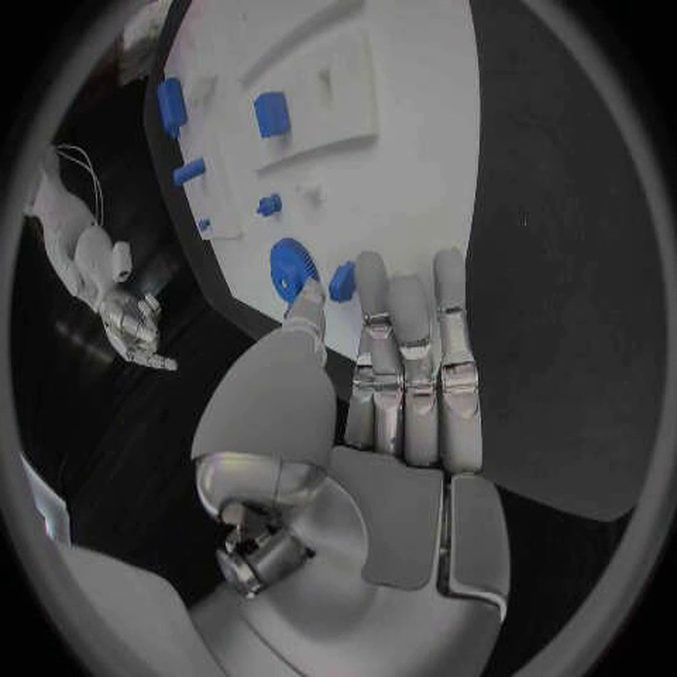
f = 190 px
By my estimate, the spot at (364, 124) is 8cm from the camera.
Looking at the spot at (274, 243) and the spot at (508, 271), the camera sits closer to the spot at (508, 271).
The range from the camera to the spot at (322, 122) is 9cm.
The straight-line distance between the spot at (289, 253) and the spot at (296, 210) is 3cm.
Between the spot at (319, 203) and the spot at (289, 253), the object deeper in the scene is the spot at (289, 253).
